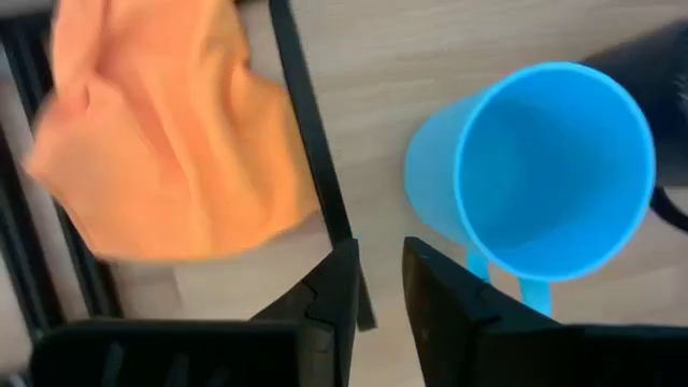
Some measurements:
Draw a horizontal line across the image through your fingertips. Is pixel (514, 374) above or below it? below
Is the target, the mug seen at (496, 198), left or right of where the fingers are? right
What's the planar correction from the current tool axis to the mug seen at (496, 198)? 0.087m to the right and 0.023m down
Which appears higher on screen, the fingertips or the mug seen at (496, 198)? the mug seen at (496, 198)
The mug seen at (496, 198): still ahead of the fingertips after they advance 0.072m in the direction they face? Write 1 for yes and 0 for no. 1
